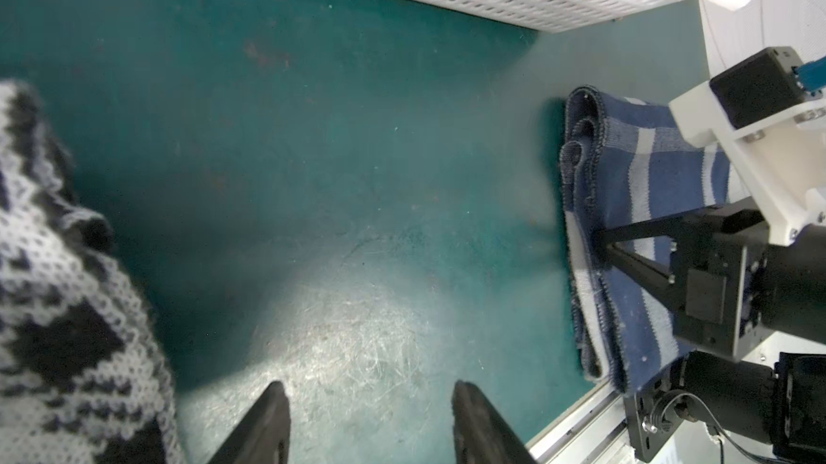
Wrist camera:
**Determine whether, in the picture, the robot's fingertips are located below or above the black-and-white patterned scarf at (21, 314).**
In the picture, the robot's fingertips are below the black-and-white patterned scarf at (21, 314).

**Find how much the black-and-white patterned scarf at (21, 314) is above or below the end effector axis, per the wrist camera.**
Roughly 35 millimeters up.

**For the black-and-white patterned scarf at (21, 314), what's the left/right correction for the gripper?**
Approximately 86 millimeters left.

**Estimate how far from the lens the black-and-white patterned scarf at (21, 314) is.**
It's about 77 millimeters away.

